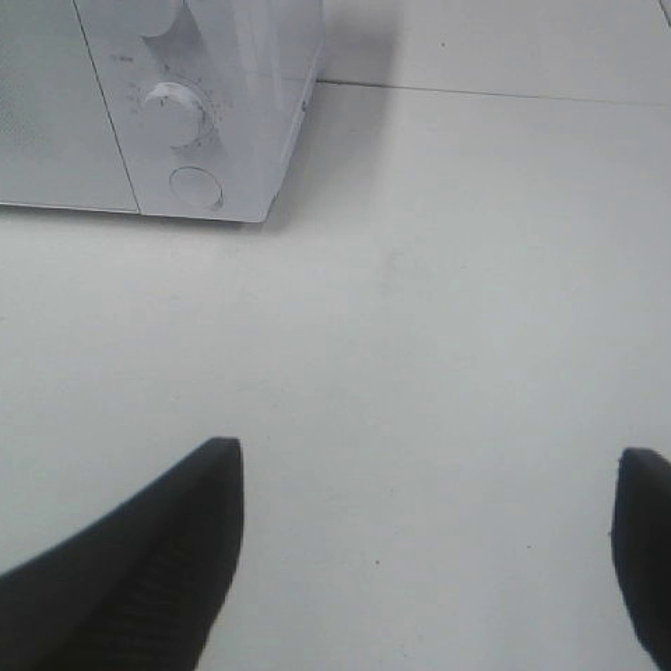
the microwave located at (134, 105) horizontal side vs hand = left
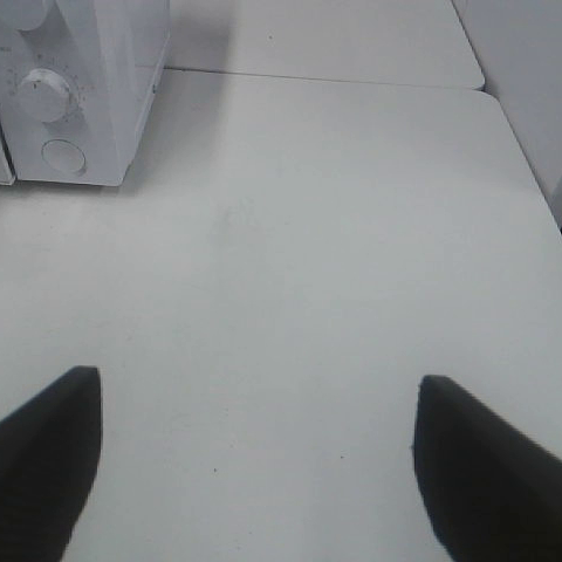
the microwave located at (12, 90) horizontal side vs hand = left
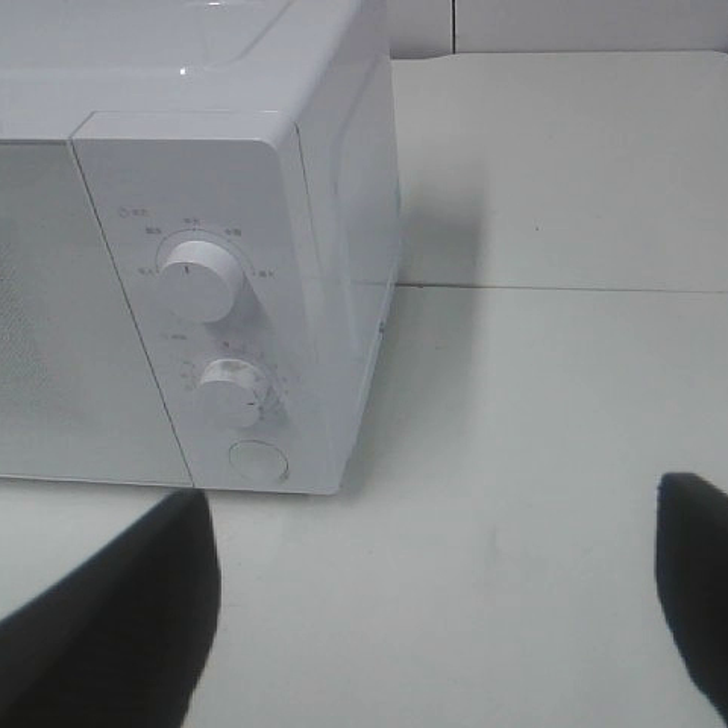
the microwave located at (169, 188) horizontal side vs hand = left
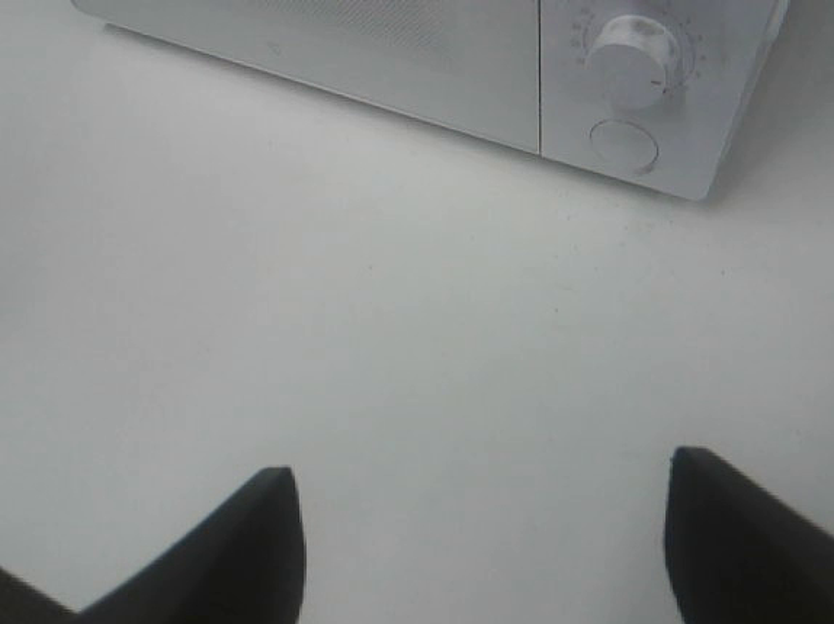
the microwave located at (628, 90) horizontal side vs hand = right
